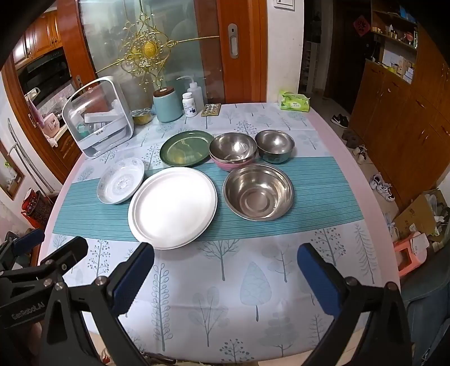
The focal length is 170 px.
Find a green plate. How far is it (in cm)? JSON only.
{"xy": [186, 148], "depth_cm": 51.7}
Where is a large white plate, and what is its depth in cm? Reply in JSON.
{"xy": [173, 207], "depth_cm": 39.9}
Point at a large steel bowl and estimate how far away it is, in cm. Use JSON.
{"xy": [259, 191], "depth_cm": 40.2}
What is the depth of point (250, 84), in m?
0.641
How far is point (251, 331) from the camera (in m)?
0.231
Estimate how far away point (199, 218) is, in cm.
37.7
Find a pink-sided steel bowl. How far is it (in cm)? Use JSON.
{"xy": [233, 151], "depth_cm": 44.7}
